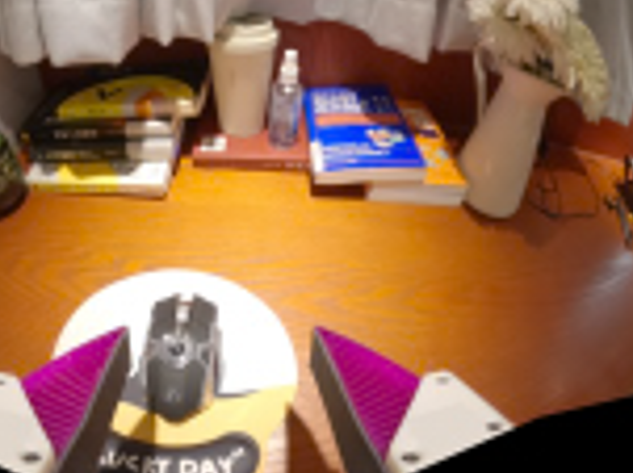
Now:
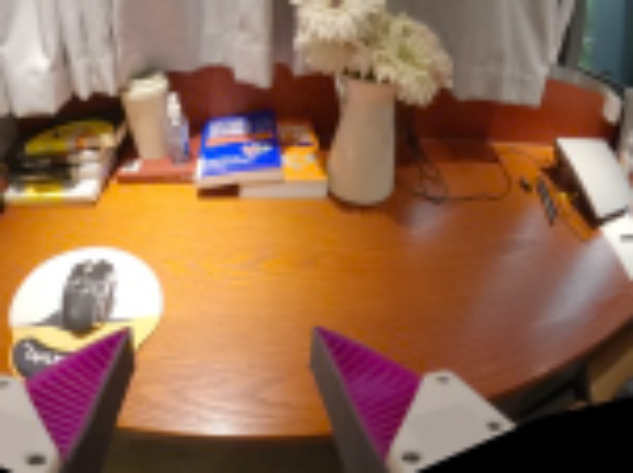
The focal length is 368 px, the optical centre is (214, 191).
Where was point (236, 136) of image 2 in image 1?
[354, 115]
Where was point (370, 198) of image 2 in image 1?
[504, 211]
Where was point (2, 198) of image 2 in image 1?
[22, 183]
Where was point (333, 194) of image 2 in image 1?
[467, 203]
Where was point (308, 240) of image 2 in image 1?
[455, 265]
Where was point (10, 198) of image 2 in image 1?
[34, 183]
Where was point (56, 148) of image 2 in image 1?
[106, 114]
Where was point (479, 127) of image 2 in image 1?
[570, 133]
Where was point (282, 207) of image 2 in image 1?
[416, 216]
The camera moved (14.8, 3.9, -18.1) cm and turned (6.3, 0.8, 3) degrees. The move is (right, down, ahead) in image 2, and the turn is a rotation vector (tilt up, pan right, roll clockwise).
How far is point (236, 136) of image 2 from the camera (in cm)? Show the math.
Match in image 1: (354, 115)
Lens distortion: too large to triangulate
Depth by eye ≈ 69.1 cm
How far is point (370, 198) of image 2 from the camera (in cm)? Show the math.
Match in image 1: (504, 211)
Lens distortion: too large to triangulate
Depth by eye ≈ 57.7 cm
